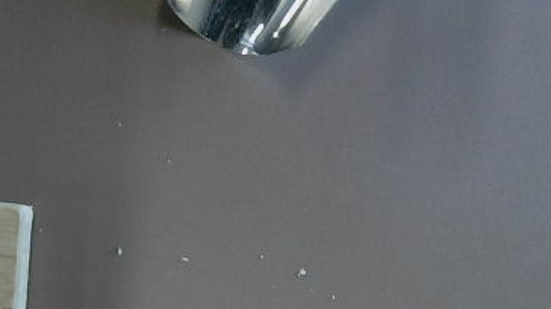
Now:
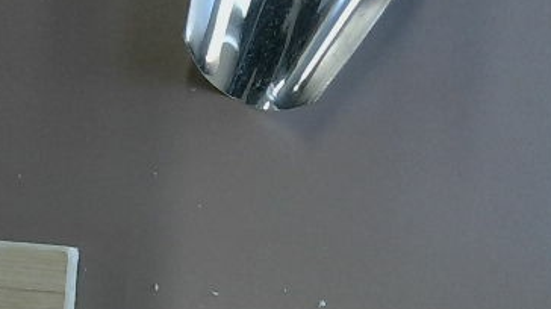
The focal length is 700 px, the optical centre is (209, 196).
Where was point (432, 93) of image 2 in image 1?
[431, 39]
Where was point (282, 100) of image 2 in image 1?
[261, 46]
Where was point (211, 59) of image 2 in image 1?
out of view
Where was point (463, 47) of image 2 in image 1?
out of view
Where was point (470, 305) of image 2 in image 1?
[463, 275]
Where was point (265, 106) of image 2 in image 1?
[244, 51]
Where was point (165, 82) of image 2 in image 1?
[132, 21]
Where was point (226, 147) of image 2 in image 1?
[199, 96]
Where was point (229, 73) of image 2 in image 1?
[203, 13]
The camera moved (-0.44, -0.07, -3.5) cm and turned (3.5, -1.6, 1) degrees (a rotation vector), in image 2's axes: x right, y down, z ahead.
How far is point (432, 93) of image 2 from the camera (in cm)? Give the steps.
In image 1: (431, 39)
Lens distortion: small
With the camera's turn undone = (431, 39) rotated by (-3.5, 1.6, -1) degrees = (448, 78)
Disparity in x = 448 - 432 = 16 px
Pixels from centre = 448 - 209 = 239 px
Depth = (focal length * move right - pixels from centre * move ahead) / disparity = (700 * (-0.44) - 239 * (-3.5)) / 16 = (-308 - (-836.5)) / 16 = 528.5 / 16 = 33.0 cm
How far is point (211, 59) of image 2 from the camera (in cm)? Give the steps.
In image 1: out of view, so can't triangulate
Estimated depth ≈ 32.3 cm
